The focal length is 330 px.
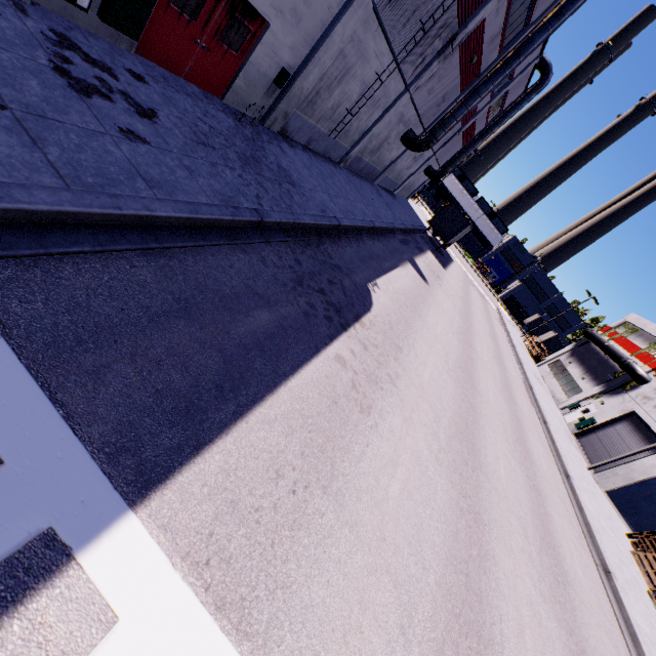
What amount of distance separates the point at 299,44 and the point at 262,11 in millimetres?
1916

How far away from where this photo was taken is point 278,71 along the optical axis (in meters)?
10.4

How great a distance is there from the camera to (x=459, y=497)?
280 inches

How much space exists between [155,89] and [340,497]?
8832 millimetres

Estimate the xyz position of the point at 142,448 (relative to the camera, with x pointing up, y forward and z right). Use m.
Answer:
(-1.14, 3.11, -1.75)

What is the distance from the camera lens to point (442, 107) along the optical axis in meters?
22.3

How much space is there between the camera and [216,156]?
24.3ft

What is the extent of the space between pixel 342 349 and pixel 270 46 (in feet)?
29.7

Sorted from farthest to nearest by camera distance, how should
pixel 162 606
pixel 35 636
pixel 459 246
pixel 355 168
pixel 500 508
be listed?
1. pixel 459 246
2. pixel 355 168
3. pixel 500 508
4. pixel 162 606
5. pixel 35 636

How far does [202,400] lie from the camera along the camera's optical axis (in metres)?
3.87

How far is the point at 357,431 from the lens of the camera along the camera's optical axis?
577 cm

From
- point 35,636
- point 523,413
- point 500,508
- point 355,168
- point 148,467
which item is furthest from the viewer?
point 355,168

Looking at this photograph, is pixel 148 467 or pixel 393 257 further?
pixel 393 257

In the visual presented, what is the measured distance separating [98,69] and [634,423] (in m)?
34.9

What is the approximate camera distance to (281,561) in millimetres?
3455

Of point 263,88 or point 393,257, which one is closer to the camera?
point 263,88

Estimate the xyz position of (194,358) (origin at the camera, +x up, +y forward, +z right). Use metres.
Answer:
(-0.38, 4.13, -1.68)

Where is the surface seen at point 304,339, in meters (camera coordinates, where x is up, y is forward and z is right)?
(-0.22, 6.23, -0.44)

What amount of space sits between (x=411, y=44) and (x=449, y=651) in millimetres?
18939

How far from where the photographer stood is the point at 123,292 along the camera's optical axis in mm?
3930

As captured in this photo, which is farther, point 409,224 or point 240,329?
point 409,224

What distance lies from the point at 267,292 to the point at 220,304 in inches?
50.7

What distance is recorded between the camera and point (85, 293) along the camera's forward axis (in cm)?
358
